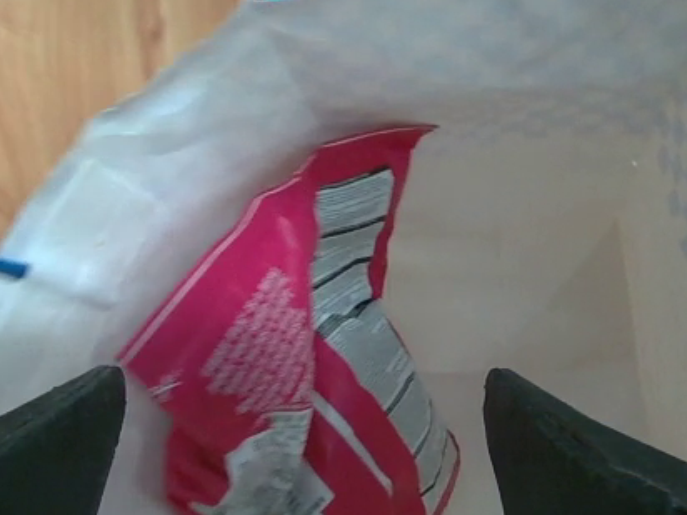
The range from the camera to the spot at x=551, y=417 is 0.110 m.
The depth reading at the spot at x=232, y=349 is 0.204 m.
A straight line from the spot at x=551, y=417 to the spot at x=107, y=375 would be 0.092 m long.
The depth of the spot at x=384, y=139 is 0.265 m.
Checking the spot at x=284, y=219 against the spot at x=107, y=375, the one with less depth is the spot at x=107, y=375.
